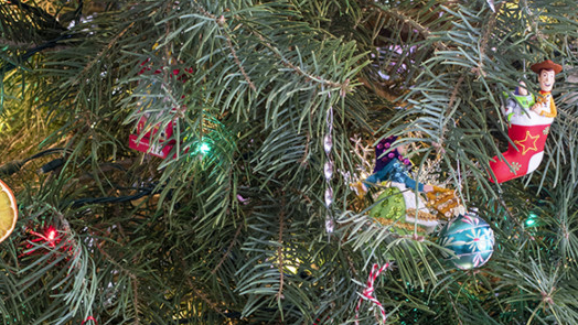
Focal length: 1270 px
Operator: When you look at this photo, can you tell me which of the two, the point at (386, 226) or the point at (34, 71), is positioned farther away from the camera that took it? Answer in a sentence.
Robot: The point at (34, 71) sits farther back.
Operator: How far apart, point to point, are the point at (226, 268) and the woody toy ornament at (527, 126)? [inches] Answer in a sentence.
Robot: I'd say 10.9in.
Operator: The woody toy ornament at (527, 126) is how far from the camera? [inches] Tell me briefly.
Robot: 39.8in from the camera.
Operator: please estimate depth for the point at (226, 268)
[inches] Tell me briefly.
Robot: About 43.4in.
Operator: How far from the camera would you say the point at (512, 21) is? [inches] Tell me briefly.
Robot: Approximately 39.0in.
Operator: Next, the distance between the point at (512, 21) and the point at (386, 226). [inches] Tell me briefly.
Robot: Approximately 7.5in.
